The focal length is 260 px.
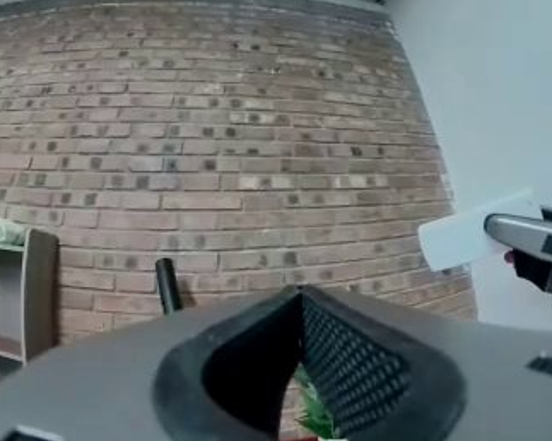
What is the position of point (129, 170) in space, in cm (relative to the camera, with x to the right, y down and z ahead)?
(-47.1, -14.3, 76.1)

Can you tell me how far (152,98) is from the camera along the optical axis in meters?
0.813

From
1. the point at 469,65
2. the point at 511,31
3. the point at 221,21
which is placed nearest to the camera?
the point at 511,31

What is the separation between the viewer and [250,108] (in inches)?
34.02

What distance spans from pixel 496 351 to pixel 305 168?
832mm

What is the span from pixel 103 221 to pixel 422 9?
163.2 centimetres

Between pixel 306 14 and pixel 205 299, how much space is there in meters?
1.316

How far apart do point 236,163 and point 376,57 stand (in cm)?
88.1

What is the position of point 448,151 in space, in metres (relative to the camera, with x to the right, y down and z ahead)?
(0.738, -0.267, 0.941)

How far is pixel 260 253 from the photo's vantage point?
78.3 centimetres

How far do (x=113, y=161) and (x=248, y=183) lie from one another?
1.476 ft

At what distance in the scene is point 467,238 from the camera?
0.241 metres

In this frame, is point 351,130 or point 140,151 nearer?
point 140,151

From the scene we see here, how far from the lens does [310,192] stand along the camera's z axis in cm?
84.3

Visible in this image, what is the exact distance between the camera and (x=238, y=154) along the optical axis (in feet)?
2.713

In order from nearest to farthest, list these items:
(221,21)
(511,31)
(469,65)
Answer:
(511,31) → (469,65) → (221,21)

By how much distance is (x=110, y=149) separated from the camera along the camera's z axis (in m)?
0.761

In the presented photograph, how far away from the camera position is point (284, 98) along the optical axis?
0.894 meters

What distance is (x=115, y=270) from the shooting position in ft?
2.329

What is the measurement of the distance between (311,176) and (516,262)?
0.669m

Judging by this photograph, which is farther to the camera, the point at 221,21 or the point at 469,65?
the point at 221,21

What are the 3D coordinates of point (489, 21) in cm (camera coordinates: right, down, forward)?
(81.0, -70.3, 59.5)

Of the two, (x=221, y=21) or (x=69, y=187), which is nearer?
(x=69, y=187)
